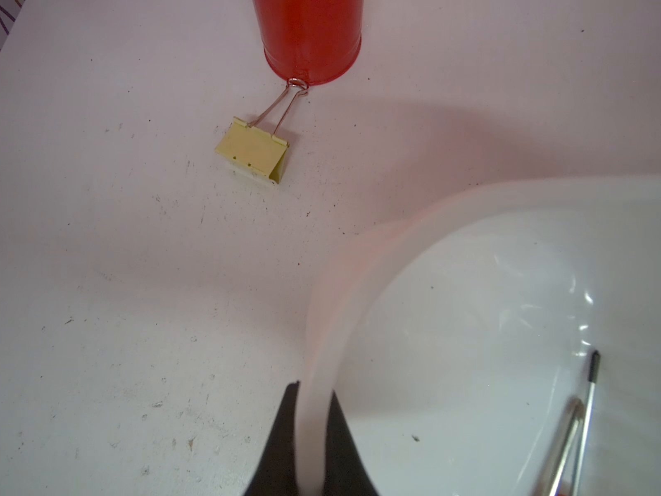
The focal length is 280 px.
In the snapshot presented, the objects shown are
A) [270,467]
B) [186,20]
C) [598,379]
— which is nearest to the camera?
[270,467]

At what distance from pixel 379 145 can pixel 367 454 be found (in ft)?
0.66

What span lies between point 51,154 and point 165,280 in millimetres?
171

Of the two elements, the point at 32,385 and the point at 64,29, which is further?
the point at 64,29

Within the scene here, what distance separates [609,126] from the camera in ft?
0.78

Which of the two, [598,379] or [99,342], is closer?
[598,379]

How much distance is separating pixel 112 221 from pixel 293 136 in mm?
170

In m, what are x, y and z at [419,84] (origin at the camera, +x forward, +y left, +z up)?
(0.249, -0.077, 0.134)

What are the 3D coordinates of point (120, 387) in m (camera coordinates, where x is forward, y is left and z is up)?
(0.191, 0.155, -0.096)

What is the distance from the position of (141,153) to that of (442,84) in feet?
0.90

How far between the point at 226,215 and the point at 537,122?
263mm

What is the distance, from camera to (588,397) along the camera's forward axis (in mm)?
141

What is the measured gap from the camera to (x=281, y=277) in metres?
0.21

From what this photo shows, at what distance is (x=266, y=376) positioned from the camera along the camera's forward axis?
194mm

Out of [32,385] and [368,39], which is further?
[368,39]

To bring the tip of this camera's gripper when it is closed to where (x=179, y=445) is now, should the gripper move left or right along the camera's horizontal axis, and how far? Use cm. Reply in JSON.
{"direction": "left", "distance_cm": 9.5}

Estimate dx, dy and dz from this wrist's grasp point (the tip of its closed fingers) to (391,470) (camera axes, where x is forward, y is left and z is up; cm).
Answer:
(4.2, -3.7, -5.1)

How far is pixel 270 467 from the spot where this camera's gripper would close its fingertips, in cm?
3.5

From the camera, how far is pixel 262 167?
0.672ft

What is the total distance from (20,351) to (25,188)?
0.448 ft

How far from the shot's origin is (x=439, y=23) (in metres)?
0.27

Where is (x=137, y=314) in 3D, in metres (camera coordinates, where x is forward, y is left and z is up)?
(0.203, 0.151, -0.048)

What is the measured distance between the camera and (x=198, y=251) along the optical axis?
214 mm

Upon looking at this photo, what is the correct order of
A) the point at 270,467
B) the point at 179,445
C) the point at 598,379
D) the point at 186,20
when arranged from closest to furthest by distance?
the point at 270,467
the point at 598,379
the point at 179,445
the point at 186,20

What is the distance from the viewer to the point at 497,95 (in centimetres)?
24.7

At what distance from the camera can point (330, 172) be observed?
9.04 inches

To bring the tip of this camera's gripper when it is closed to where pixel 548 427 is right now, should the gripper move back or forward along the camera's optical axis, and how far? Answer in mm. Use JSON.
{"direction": "forward", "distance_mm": 50}
